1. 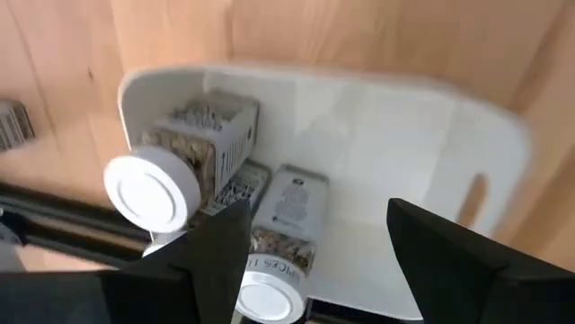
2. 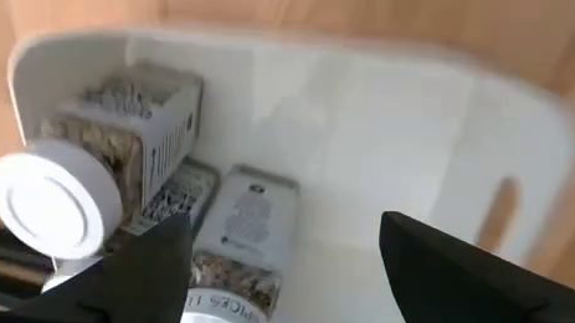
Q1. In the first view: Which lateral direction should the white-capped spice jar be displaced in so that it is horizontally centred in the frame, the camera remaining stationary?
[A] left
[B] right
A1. [B]

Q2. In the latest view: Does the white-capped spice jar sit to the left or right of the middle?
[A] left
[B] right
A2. [A]

